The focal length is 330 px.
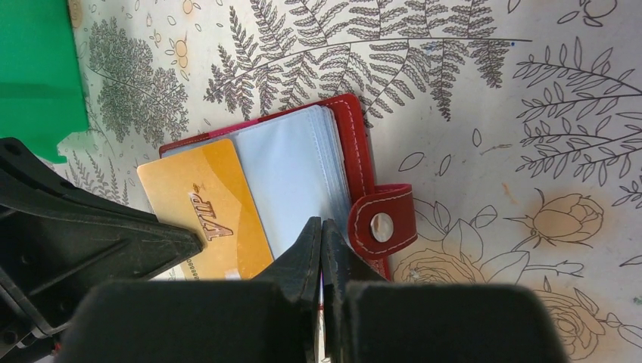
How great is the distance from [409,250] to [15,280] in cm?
18.4

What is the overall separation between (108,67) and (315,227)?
0.229 m

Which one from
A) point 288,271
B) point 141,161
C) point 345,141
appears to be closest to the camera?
point 288,271

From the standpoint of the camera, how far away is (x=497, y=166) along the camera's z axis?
0.382 feet

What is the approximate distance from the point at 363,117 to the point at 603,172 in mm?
85

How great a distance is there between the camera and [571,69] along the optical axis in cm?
10.0

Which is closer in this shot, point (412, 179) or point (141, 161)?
point (412, 179)

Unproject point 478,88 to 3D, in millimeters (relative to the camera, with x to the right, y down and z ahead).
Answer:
(54, -34, 115)

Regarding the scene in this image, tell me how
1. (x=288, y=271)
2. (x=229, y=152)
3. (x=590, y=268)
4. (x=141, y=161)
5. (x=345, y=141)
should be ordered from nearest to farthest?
(x=288, y=271)
(x=590, y=268)
(x=345, y=141)
(x=229, y=152)
(x=141, y=161)

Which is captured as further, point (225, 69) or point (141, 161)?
point (141, 161)

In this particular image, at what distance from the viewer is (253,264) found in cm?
18.3

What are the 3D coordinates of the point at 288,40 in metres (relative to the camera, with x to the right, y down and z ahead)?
(-0.017, -0.069, 0.154)

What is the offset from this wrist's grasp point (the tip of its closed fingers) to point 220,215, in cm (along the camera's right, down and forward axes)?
(-5.5, -0.2, 2.8)

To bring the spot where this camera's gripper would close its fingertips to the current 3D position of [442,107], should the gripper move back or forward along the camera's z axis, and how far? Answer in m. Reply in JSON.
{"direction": "back", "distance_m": 0.027}

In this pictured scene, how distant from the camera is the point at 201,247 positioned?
18.3 cm

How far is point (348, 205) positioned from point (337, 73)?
58 mm

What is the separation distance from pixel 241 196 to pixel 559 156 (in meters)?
0.139

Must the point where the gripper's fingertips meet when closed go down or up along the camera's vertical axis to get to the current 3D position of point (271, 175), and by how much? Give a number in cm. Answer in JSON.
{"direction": "up", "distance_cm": 2.3}

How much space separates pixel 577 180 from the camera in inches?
4.11

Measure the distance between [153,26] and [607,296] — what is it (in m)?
0.266

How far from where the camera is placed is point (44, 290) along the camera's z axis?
0.532 feet

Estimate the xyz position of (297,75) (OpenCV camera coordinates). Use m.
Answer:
(-0.013, -0.052, 0.156)

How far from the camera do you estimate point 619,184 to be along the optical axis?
0.099 m

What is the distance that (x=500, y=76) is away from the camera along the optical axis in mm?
110

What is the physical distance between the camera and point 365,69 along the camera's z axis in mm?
136

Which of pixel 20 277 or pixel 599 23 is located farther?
pixel 20 277

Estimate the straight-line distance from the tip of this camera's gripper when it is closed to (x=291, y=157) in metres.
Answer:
0.034
